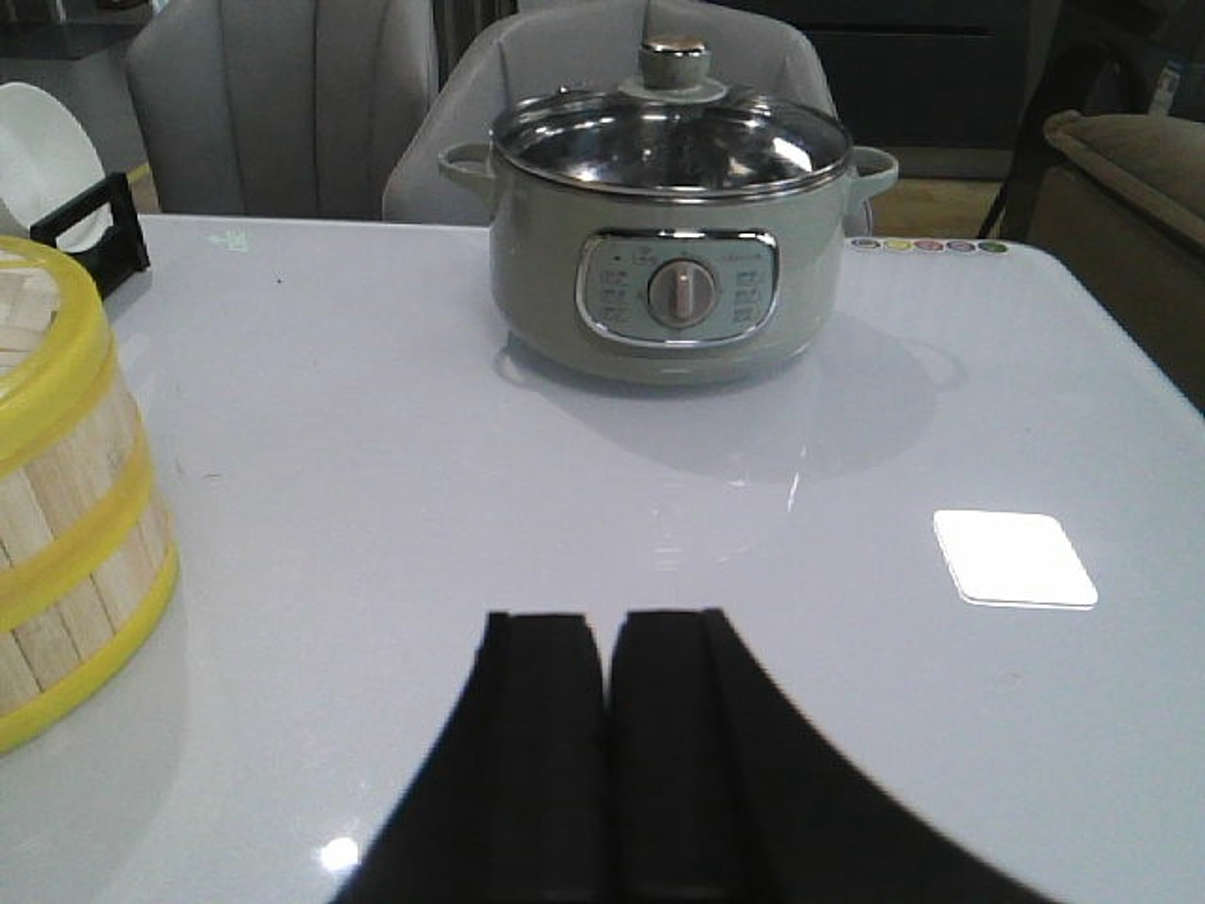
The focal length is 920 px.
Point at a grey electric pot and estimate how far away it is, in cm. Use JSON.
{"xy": [667, 208], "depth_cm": 52.9}
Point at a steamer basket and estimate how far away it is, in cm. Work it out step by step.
Position in the image: (85, 526)
Opposite edges: (88, 277), (88, 695)
Apparent span = 695 − 277 = 418 px
Real span ≈ 17.9 cm
Depth = focal length × real span ÷ apparent span = 920 × 17.9 ÷ 418 = 39.4 cm
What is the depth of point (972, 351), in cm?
67.7
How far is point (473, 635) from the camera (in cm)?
43.2
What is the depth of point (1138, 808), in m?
0.37
